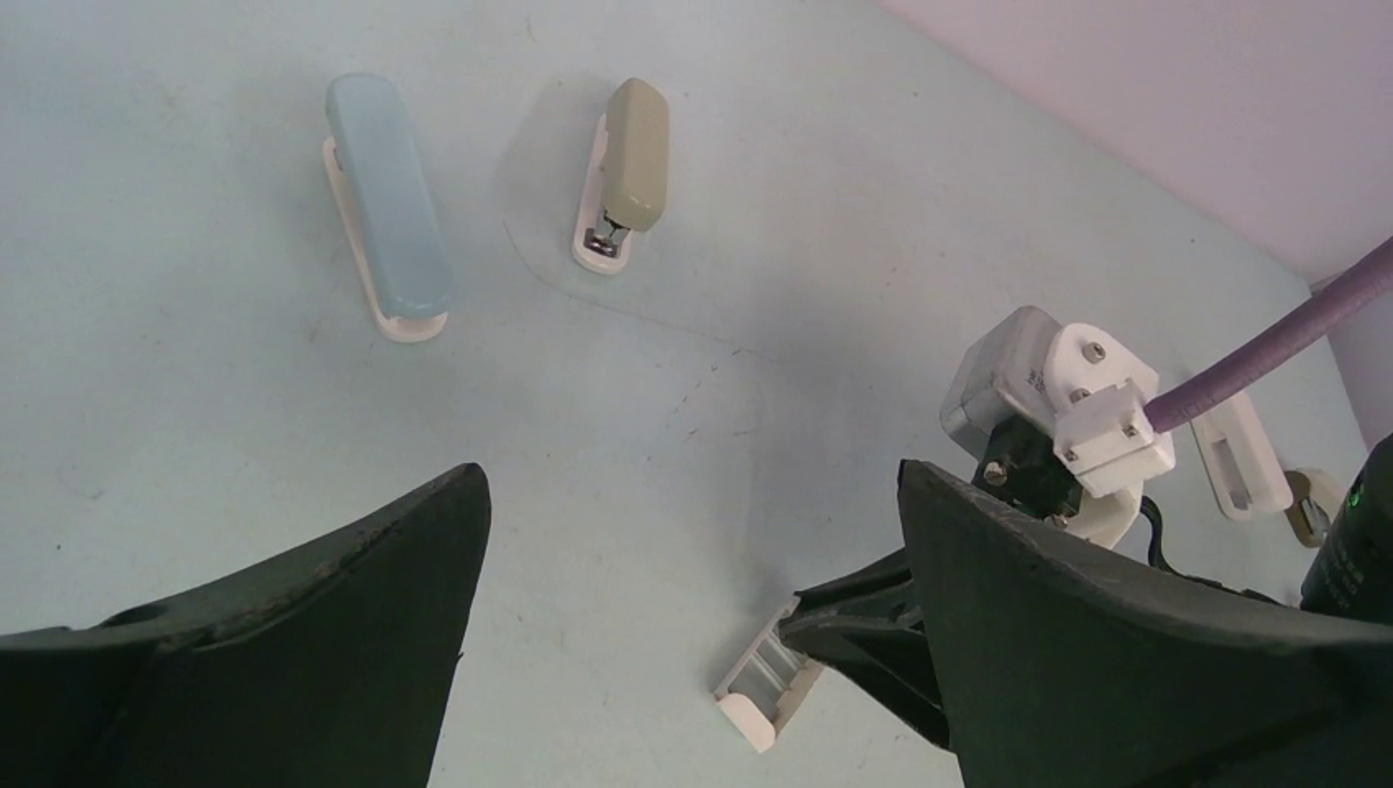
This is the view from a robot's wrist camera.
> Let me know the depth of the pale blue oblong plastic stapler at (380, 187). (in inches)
11.1
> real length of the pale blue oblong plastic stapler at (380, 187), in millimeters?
110
